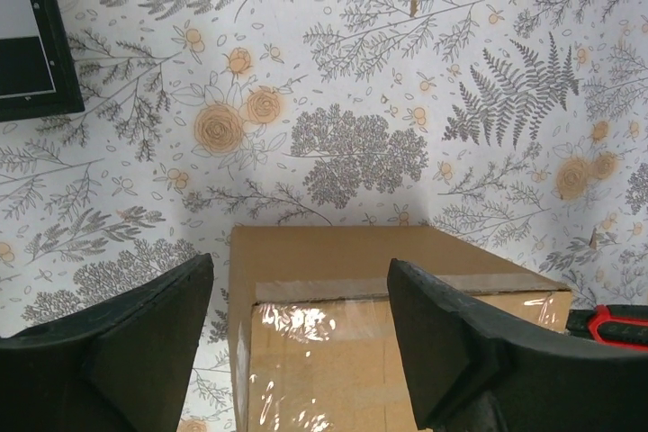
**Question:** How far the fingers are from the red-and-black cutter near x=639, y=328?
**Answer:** 0.221 metres.

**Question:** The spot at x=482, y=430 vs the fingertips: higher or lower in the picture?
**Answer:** Lower.

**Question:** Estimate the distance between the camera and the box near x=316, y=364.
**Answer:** 0.202 metres.

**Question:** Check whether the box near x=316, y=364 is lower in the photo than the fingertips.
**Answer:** Yes.

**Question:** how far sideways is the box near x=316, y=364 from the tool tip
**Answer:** Right 0.009 metres.

